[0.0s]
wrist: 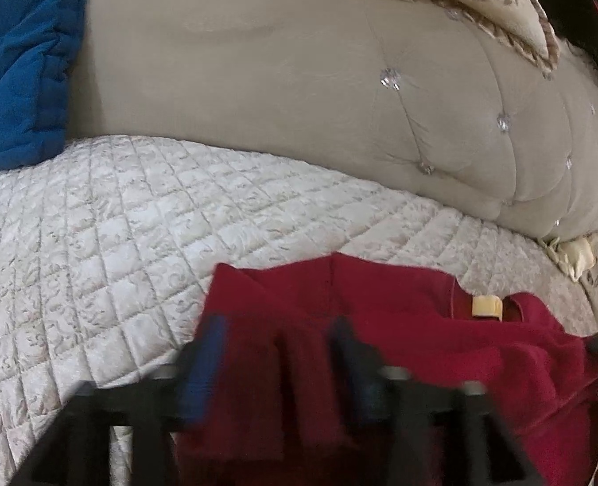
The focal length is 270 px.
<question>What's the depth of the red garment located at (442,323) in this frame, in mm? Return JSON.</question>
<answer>{"value_mm": 160}</answer>
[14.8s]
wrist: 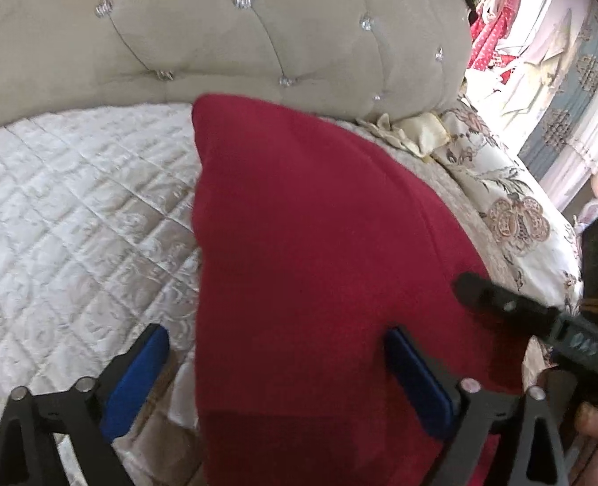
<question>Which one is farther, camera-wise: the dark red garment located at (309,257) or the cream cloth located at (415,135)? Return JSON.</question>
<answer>{"value": "cream cloth"}</answer>
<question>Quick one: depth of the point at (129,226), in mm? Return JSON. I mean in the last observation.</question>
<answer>{"value_mm": 155}</answer>
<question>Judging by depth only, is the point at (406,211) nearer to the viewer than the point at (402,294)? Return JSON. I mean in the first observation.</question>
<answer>{"value": false}</answer>
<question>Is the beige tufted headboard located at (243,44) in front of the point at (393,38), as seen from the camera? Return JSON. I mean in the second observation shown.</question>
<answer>{"value": true}</answer>
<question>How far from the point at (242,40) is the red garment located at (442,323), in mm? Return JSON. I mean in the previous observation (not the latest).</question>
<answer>{"value_mm": 342}</answer>
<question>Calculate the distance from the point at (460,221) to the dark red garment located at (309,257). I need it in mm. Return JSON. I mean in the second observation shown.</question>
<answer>{"value_mm": 297}</answer>
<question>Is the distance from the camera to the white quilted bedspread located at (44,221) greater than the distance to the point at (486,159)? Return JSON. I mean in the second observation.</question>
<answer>{"value": false}</answer>
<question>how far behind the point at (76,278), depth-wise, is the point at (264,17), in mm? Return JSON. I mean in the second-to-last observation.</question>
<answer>{"value_mm": 74}</answer>
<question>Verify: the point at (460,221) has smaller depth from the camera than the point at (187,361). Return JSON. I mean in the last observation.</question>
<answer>{"value": false}</answer>
